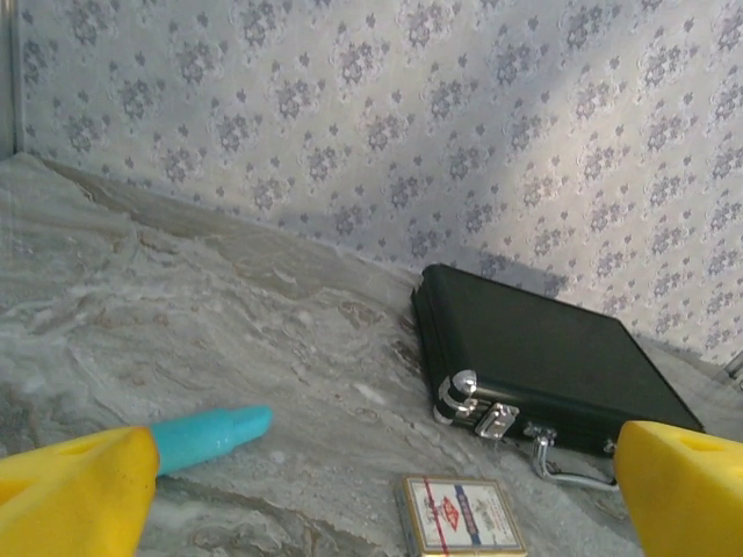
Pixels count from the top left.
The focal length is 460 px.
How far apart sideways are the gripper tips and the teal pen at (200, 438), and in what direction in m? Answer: 0.119 m to the left
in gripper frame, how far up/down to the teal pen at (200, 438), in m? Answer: 0.150 m down
